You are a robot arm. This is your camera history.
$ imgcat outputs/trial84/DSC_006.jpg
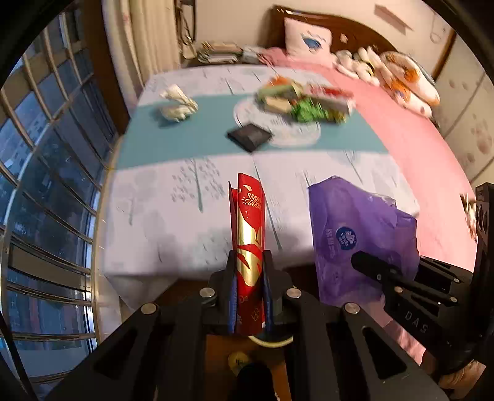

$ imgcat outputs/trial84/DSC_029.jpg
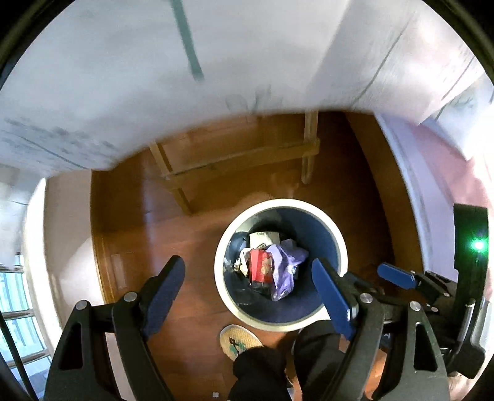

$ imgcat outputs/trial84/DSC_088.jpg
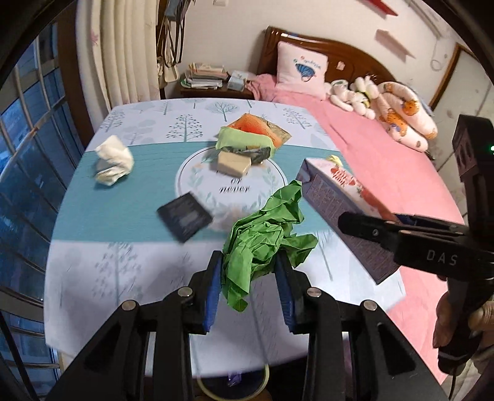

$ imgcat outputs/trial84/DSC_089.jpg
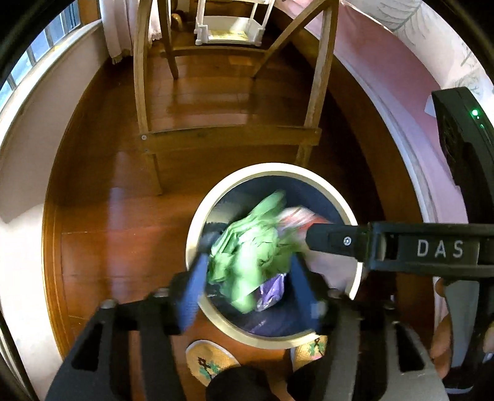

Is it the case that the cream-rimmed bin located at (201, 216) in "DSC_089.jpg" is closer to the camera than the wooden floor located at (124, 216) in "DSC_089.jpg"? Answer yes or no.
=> yes
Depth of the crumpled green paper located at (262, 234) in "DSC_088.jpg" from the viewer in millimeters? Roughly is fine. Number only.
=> 127
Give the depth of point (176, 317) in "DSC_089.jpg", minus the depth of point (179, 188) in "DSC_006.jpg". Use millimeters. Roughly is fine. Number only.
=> -221
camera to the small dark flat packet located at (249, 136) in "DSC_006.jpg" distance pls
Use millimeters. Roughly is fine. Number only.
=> 332
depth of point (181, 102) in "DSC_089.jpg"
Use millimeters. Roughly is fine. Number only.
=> 538
